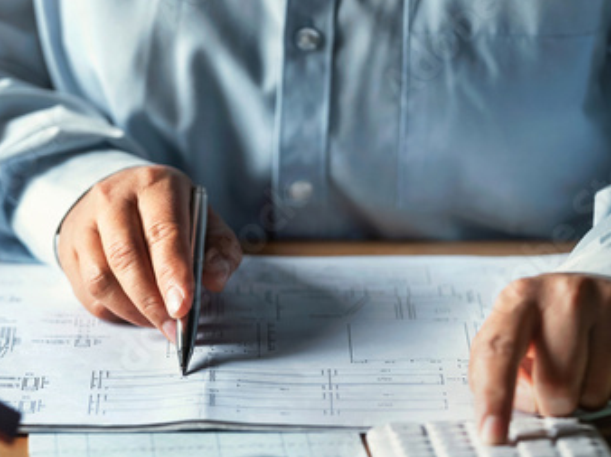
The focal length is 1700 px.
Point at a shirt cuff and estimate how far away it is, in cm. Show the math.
Position in the image: (62, 197)
Edge pixels: (18, 237), (120, 150)
Size in pixels = √((120 − 18)² + (237 − 150)²) = 134 px
Actual size ≈ 10.2 cm
Depth = focal length × actual size ÷ size in pixels = 1700 × 10.2 ÷ 134 = 129.4 cm
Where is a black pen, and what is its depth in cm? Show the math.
Position in the image: (197, 279)
Edge pixels: (185, 374), (203, 188)
Size in pixels = √((203 − 185)² + (374 − 188)²) = 187 px
Actual size ≈ 12.2 cm
Depth = focal length × actual size ÷ size in pixels = 1700 × 12.2 ÷ 187 = 110.9 cm
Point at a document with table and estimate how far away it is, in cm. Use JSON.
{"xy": [235, 362], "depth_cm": 110.3}
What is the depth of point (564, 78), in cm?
139.8
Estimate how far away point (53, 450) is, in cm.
99.1
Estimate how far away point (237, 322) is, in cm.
117.0
